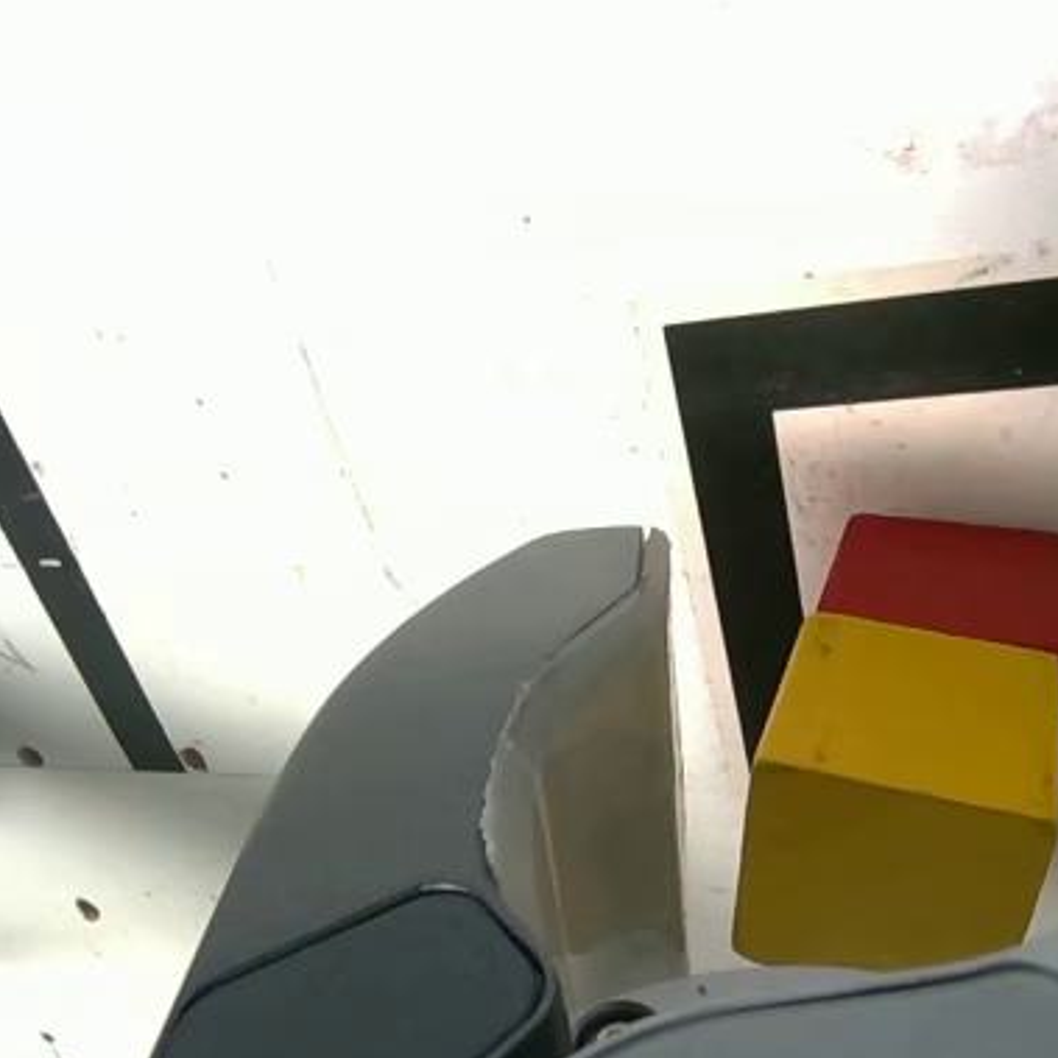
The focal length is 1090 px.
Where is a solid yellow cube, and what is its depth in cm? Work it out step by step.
Location: (903, 813)
Endpoints: (752, 781), (1055, 828)
Size in pixels = √((1055 − 752)² + (828 − 781)²) = 307 px
True size ≈ 4.0 cm
Depth = focal length × true size ÷ size in pixels = 1090 × 4.0 ÷ 307 = 14.2 cm
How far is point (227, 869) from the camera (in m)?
0.333
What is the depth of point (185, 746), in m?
0.307
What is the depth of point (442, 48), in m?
0.187
